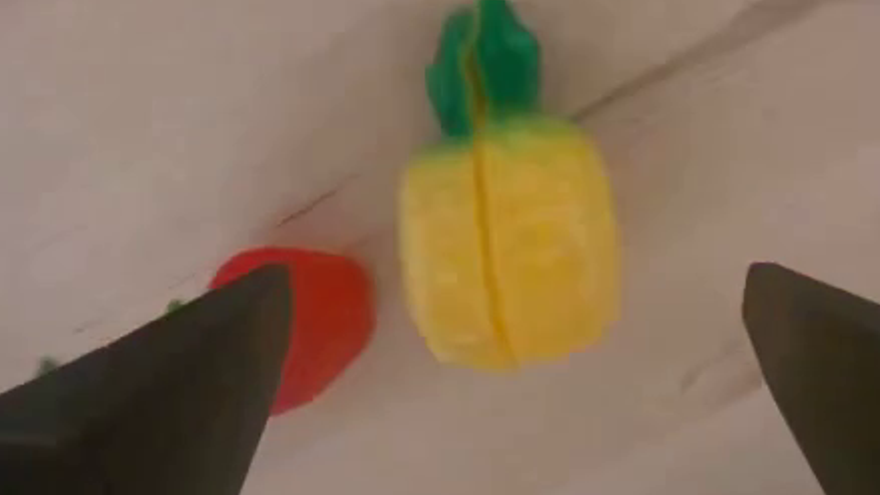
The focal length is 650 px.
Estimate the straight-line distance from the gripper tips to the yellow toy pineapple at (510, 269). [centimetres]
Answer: 1.7 centimetres
